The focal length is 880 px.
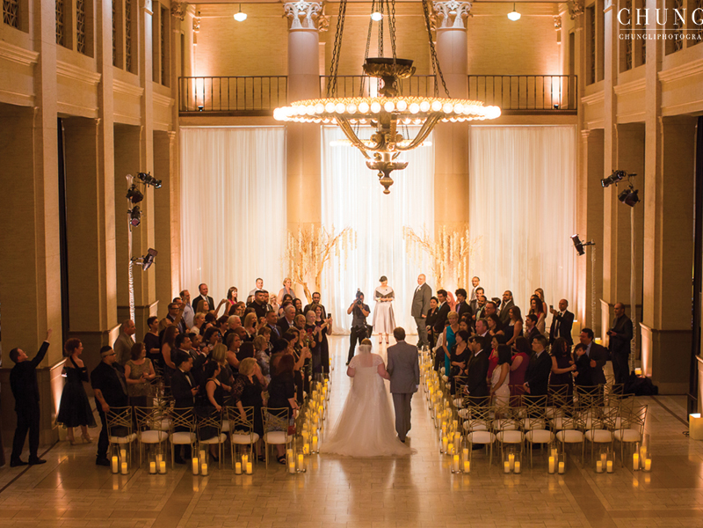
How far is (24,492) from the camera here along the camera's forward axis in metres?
9.28

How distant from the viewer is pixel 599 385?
10.6 m

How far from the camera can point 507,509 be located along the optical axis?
8.71 metres

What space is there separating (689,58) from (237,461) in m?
8.13

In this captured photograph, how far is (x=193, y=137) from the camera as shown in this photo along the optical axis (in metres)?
19.1

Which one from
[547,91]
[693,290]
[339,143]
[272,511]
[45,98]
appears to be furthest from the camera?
[547,91]

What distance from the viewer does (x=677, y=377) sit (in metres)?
13.7

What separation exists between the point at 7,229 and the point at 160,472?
143 inches

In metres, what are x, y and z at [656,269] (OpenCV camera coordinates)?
(4.72, 0.09, 13.62)

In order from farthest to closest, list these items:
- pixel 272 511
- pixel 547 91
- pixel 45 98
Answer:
pixel 547 91 > pixel 45 98 > pixel 272 511

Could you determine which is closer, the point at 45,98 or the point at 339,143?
the point at 45,98

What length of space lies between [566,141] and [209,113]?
766 centimetres

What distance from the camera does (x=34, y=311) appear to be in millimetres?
10965

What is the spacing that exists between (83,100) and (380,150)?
4978 mm

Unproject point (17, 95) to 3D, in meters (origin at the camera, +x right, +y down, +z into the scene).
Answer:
(-3.96, -1.99, 10.45)

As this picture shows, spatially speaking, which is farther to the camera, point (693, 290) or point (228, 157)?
point (228, 157)

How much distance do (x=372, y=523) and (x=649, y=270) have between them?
736 cm

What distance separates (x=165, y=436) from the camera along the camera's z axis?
997cm

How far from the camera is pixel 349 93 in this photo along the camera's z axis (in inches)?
803

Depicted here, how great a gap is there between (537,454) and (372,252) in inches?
371

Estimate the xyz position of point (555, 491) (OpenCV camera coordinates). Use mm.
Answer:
(2135, 2374, 9205)

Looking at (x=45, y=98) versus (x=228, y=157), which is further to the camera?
(x=228, y=157)

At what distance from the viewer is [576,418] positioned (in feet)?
33.5
